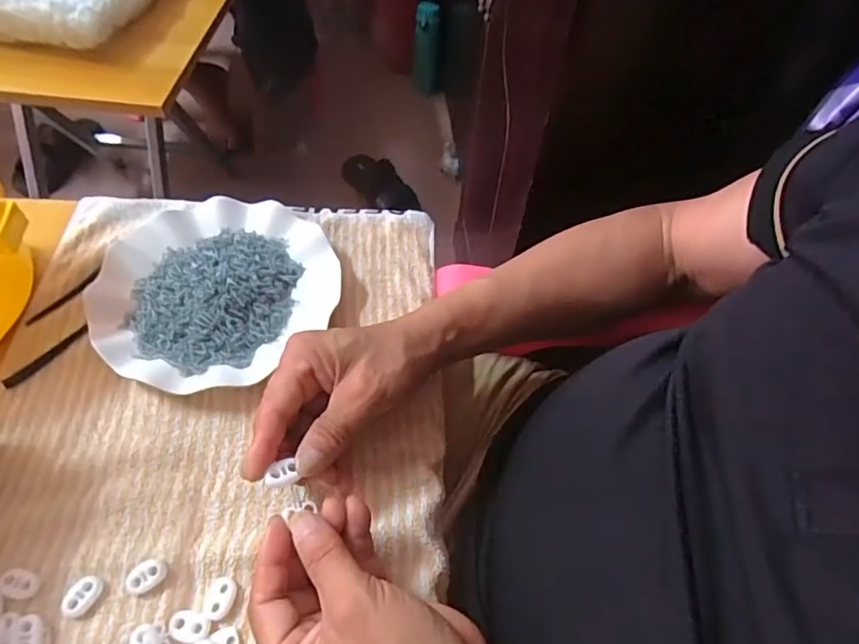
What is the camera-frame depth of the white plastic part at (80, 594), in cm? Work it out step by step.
Edge pixels: (99, 577), (63, 615)
Actual size across the view ≈ 3.0 cm
Apparent size = √((99 - 63)² + (615 - 577)²) = 52 px
Focal length ≈ 550 px
Depth = focal length · actual size / apparent size = 550 · 3.0 / 52 = 31.7 cm
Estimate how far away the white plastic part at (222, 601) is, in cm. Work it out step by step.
Edge pixels: (230, 577), (209, 619)
Actual size across the view ≈ 2.7 cm
Apparent size = √((230 - 209)² + (619 - 577)²) = 47 px
Depth = focal length · actual size / apparent size = 550 · 2.7 / 47 = 31.6 cm
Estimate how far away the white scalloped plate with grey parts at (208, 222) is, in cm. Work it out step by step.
Edge pixels: (83, 295), (340, 295)
Actual size across the view ≈ 20.3 cm
Apparent size = 340 - 83 = 257 px
Depth = focal length · actual size / apparent size = 550 · 20.3 / 257 = 43.4 cm
